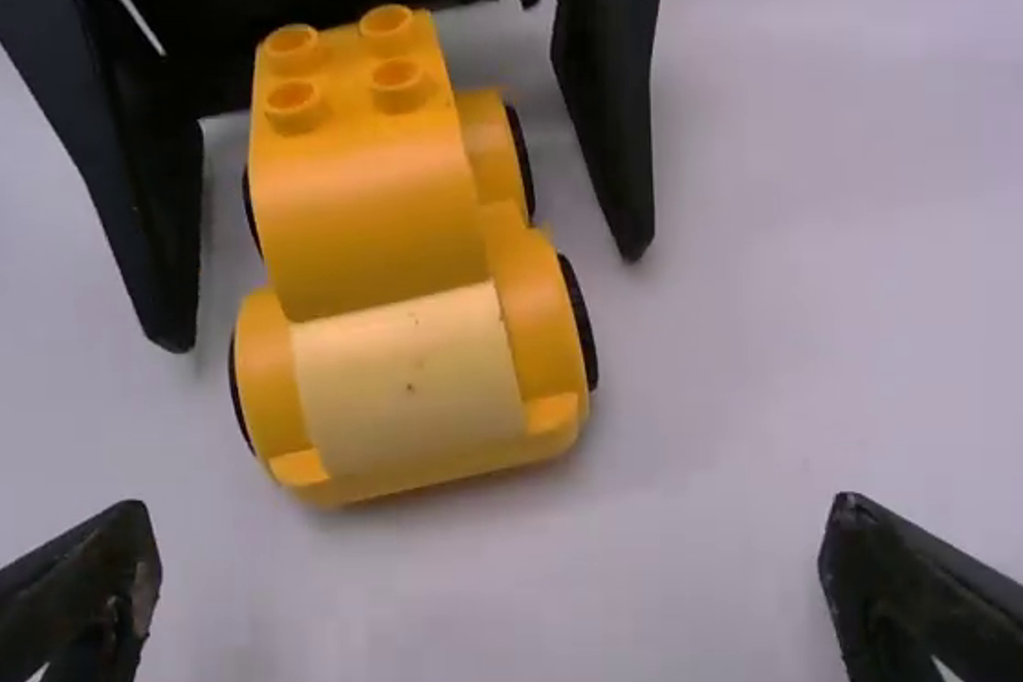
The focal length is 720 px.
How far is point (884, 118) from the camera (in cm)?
18.6
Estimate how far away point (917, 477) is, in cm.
12.3
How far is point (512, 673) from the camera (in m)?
0.110
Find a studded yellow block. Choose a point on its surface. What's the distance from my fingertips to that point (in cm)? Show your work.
Where the fingertips would meet: at (491, 537), depth ≈ 9.5 cm
Studded yellow block: at (407, 356), depth ≈ 10.8 cm
Forward = object depth − fingertip depth = 10.8 − 9.5 = 1.3 cm
Right of the fingertips ≈ -1.2 cm
Down from the fingertips ≈ -2.3 cm
Straight-line distance = √(forward² + right² + down²) = √(1.3² + (-1.2)² + (-2.3)²) = 2.9 cm
